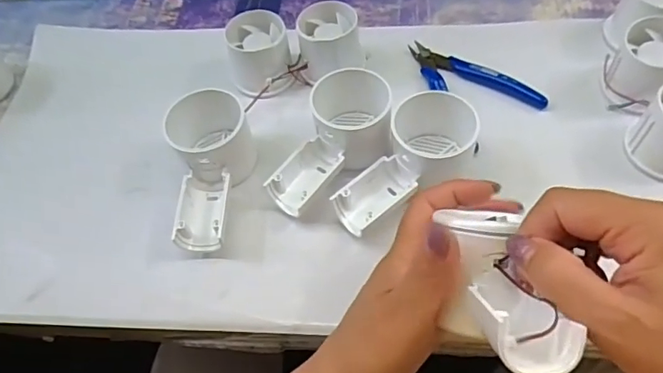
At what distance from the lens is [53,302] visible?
375 millimetres

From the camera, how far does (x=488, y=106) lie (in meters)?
0.424

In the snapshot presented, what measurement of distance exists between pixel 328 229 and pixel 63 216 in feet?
0.701

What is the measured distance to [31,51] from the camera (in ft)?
1.694

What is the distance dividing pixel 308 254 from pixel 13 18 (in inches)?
16.79

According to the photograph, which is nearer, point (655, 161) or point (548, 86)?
point (655, 161)

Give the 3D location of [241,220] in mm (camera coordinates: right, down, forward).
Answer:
(-66, 25, 390)

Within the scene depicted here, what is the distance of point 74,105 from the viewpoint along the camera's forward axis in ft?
1.568

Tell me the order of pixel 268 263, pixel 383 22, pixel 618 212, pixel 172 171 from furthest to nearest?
pixel 383 22 → pixel 172 171 → pixel 268 263 → pixel 618 212

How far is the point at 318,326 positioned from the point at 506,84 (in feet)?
0.807

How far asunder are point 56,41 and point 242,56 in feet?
0.704

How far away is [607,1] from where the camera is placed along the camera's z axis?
1.580 ft

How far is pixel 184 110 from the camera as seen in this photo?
1.302ft

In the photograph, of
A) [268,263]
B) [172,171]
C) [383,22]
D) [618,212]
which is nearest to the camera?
[618,212]

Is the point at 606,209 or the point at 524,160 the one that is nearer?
the point at 606,209

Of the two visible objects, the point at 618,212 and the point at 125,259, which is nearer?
the point at 618,212

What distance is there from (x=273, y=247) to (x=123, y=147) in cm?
16.7

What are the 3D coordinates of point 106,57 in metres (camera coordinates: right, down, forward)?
(-0.216, -0.124, 0.506)

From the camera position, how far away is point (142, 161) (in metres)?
0.436

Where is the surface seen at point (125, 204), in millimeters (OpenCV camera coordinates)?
(-162, 14, 416)

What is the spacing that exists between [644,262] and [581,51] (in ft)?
0.980

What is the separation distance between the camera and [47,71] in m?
0.502

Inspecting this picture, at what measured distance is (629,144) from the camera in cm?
38.9
